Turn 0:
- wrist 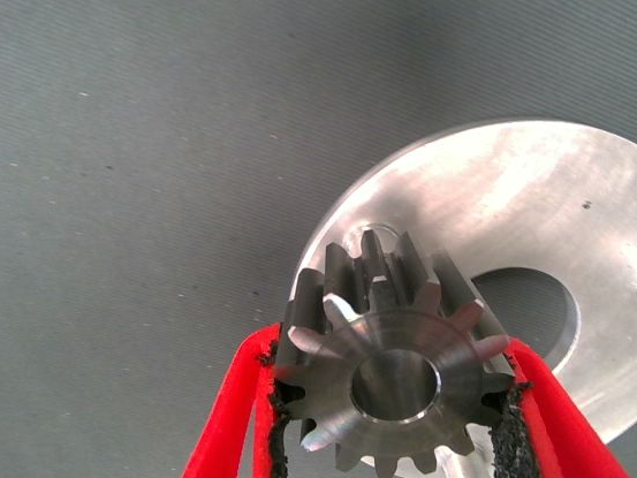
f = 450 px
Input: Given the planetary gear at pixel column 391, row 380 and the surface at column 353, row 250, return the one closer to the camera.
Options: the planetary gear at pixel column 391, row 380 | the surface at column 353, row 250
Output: the planetary gear at pixel column 391, row 380
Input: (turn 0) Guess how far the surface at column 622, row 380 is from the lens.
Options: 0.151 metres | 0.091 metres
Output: 0.151 metres
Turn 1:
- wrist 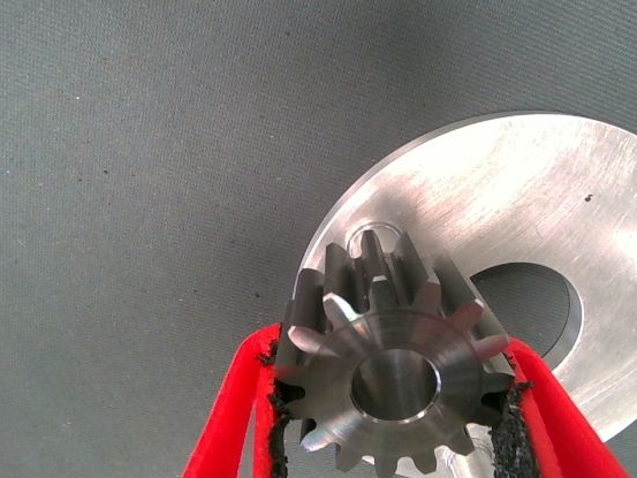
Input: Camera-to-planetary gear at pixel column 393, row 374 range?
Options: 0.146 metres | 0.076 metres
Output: 0.076 metres
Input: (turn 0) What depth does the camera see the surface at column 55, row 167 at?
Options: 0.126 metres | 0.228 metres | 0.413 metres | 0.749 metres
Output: 0.126 metres
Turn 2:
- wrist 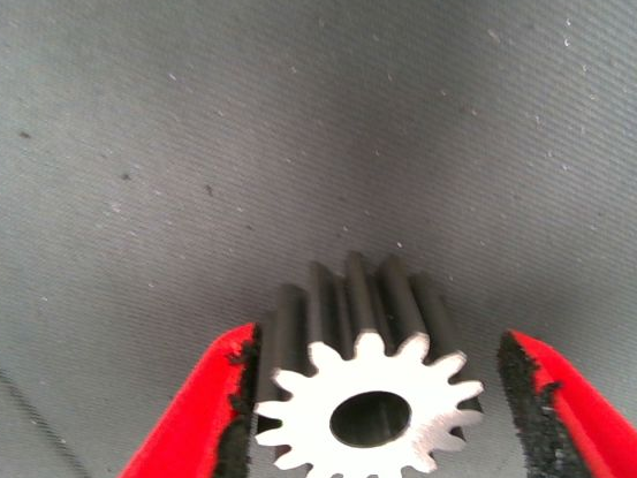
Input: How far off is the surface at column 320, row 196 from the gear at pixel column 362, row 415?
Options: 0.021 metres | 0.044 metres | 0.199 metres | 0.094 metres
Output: 0.044 metres
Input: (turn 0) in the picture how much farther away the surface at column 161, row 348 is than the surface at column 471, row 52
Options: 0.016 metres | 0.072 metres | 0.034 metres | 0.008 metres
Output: 0.034 metres
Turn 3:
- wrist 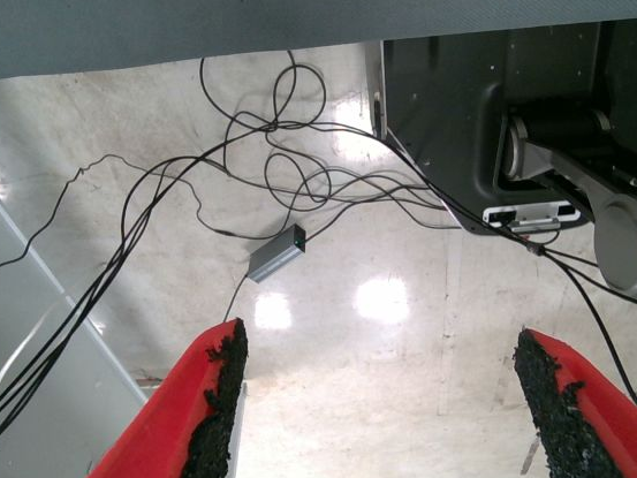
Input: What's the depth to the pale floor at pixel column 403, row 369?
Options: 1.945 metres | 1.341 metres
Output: 1.945 metres
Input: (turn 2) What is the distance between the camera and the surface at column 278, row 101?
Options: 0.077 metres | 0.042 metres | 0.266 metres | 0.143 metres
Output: 0.077 metres
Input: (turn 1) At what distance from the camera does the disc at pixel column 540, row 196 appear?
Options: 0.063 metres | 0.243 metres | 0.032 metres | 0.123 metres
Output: 0.123 metres
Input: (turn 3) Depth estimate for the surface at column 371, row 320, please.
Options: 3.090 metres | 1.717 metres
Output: 1.717 metres
